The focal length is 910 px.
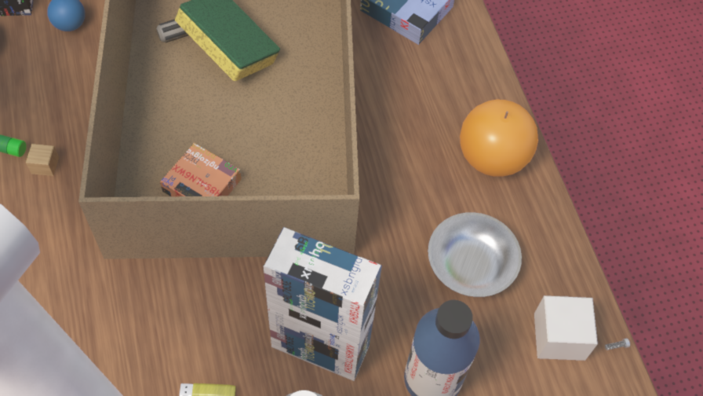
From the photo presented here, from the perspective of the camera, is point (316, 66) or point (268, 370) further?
point (316, 66)

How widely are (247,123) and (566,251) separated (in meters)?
0.38

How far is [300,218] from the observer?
88.6 centimetres

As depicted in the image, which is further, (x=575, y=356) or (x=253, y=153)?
(x=253, y=153)

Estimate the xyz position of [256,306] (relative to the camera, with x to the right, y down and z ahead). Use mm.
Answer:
(-97, 110, 929)

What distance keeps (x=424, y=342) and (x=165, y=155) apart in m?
0.39

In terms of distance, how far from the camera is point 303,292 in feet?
2.49

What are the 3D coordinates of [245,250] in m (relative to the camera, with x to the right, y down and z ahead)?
(-0.109, 0.054, 0.942)

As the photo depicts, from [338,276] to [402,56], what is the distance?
0.43 metres

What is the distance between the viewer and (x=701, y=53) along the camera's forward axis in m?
2.19

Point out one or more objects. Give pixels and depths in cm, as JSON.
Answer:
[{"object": "box", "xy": [200, 175], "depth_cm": 97.3}, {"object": "bowl", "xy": [475, 254], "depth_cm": 96.3}, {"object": "sponge", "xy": [227, 36], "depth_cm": 103.6}, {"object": "bottle", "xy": [442, 350], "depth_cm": 78.0}]

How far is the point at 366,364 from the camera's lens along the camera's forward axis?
90.3cm

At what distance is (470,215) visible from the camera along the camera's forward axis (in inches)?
37.94

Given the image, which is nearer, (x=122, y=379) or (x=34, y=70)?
(x=122, y=379)

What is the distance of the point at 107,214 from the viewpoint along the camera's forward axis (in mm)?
866

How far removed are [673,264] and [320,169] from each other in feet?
3.77

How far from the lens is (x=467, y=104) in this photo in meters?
1.06

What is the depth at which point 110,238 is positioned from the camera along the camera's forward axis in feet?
2.98
